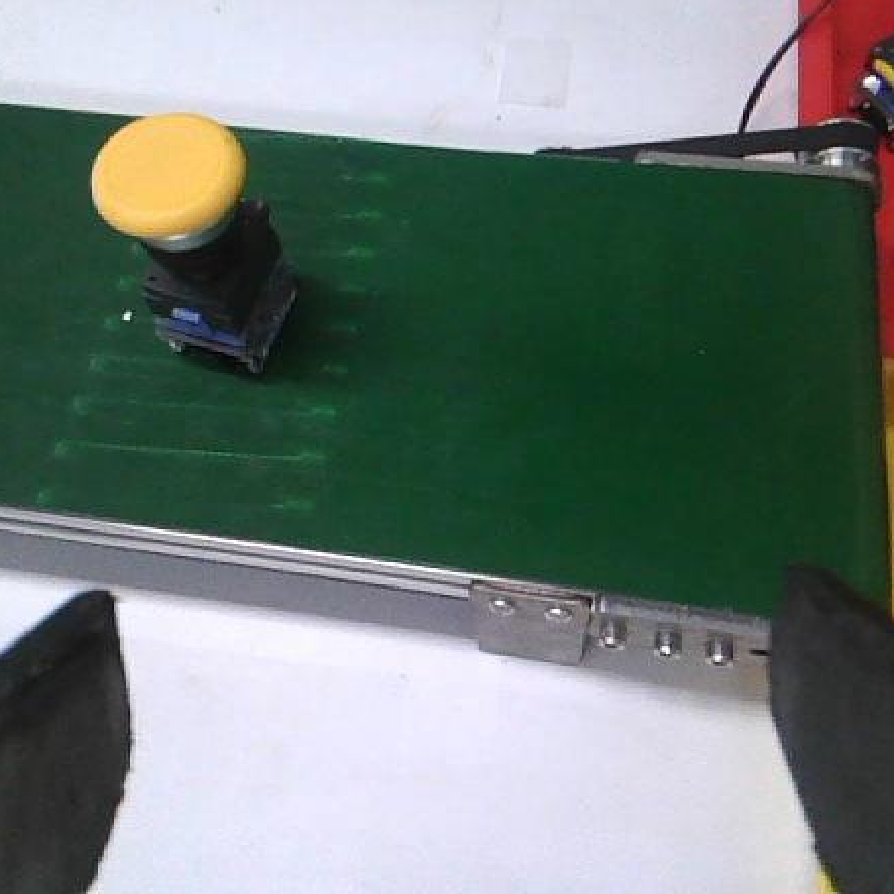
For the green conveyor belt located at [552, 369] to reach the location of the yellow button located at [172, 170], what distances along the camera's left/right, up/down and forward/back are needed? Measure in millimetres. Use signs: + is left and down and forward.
+99, -48, -53

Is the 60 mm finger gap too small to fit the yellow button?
No

